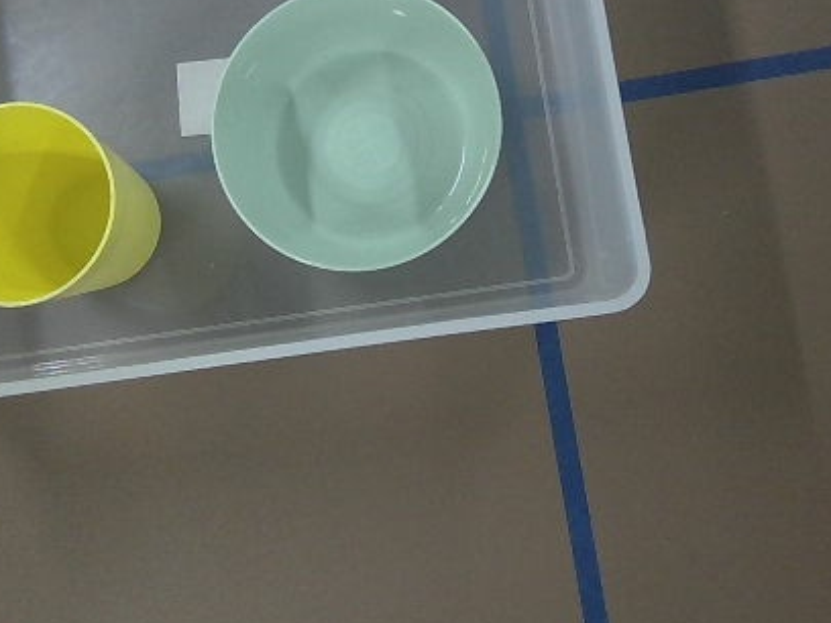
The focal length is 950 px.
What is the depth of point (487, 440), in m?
0.413
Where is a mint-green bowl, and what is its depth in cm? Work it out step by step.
Pixel: (359, 123)
Edge pixels: (210, 127), (502, 127)
Size in the image = 502 - 210 = 292 px
Actual size: about 12.1 cm
Distance = focal length * actual size / size in the image = 950 * 12.1 / 292 = 39.4 cm
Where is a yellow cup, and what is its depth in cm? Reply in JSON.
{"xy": [29, 206], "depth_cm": 42.0}
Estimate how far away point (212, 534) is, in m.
0.416
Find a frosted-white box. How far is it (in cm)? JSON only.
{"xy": [599, 131], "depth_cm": 34.4}
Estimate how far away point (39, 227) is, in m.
0.426
